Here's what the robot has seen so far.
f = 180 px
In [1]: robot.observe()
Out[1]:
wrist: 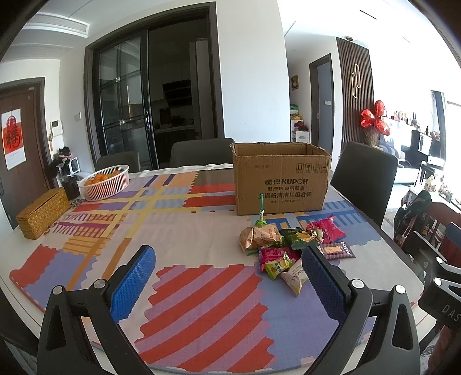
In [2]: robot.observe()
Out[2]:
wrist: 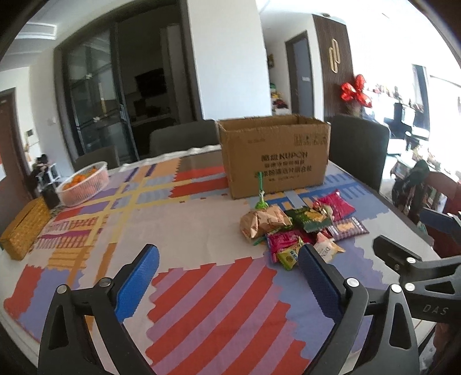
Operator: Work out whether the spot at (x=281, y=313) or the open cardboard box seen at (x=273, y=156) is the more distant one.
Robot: open cardboard box seen at (x=273, y=156)
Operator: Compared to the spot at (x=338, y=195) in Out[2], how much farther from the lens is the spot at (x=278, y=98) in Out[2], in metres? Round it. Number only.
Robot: 3.11
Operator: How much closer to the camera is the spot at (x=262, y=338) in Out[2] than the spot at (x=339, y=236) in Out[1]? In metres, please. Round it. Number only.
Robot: 0.16
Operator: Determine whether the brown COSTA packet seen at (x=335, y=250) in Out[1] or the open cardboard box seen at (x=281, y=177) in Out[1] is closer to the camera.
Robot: brown COSTA packet
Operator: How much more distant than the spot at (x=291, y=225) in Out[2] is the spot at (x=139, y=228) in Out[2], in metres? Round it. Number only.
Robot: 0.06
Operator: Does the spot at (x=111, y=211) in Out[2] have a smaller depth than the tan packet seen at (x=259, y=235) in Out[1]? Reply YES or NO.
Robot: NO.
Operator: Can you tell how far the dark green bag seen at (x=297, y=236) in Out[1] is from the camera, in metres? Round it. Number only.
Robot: 0.30
